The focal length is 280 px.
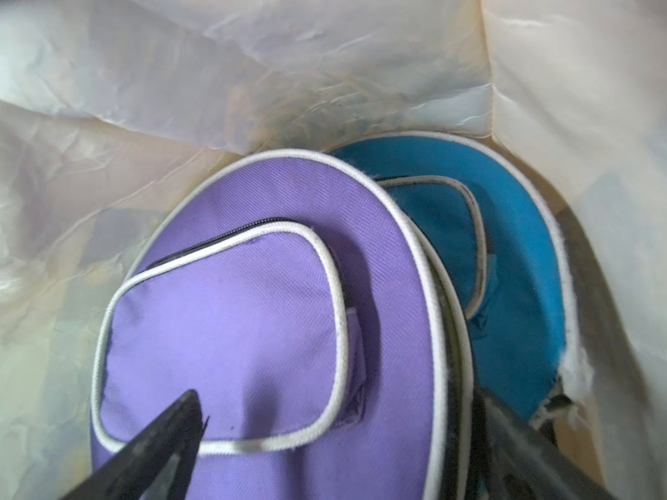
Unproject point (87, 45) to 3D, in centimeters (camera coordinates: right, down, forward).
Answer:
(-8.1, -6.3, 9.4)

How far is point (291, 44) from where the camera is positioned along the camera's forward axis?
11.7 centimetres

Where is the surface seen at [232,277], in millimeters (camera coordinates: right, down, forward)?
(-46, 12, 129)

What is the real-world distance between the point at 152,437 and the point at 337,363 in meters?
0.05

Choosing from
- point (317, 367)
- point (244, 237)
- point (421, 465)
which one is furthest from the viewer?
point (244, 237)

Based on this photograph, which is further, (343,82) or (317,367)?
(343,82)

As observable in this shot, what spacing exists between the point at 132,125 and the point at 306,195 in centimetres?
8.1

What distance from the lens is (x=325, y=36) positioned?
0.11 m

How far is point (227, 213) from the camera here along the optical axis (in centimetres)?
13.8

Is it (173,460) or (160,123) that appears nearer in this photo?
(173,460)

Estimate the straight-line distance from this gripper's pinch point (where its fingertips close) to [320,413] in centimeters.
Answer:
0.8

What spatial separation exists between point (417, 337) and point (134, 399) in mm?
149

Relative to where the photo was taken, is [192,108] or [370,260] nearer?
[370,260]

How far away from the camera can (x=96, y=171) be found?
0.477 feet

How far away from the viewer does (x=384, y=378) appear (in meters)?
0.09

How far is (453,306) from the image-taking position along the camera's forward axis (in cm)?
9.2

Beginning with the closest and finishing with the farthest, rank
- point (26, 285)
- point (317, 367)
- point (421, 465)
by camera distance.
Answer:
point (421, 465) → point (317, 367) → point (26, 285)

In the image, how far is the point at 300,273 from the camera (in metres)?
0.11

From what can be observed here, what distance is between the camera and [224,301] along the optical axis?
129mm

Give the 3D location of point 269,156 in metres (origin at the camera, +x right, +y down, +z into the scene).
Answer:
(-0.029, -0.040, 0.129)

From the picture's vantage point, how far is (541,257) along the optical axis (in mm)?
132

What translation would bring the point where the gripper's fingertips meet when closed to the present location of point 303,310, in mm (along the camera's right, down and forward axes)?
(-15, -28, 15)

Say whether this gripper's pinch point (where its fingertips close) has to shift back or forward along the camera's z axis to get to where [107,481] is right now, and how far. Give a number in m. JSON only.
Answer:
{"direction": "back", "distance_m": 0.032}

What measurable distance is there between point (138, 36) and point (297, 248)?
90 millimetres

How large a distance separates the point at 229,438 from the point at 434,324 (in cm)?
8.8

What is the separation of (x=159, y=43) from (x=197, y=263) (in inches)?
3.38

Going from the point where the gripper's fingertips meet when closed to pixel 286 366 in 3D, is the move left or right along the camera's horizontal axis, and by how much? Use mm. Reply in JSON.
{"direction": "left", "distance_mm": 21}
